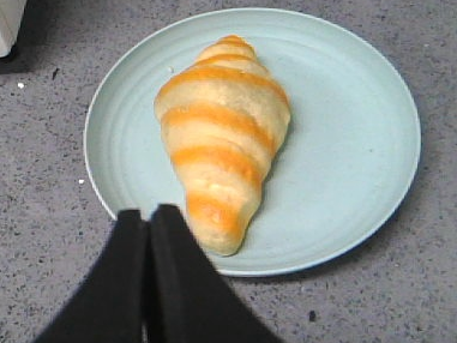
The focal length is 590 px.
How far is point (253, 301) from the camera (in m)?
0.311
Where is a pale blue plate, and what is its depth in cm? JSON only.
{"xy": [344, 169], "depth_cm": 35.0}
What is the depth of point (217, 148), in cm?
32.7
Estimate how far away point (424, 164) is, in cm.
34.8
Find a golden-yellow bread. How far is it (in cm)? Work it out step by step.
Position in the image: (221, 110)
Endpoints: (171, 163), (287, 126)
Size in the image = √((287 − 171)² + (163 − 126)²) = 122 px
Actual size ≈ 7.2 cm
Depth = focal length × actual size ÷ size in the image = 590 × 7.2 ÷ 122 = 34.8 cm
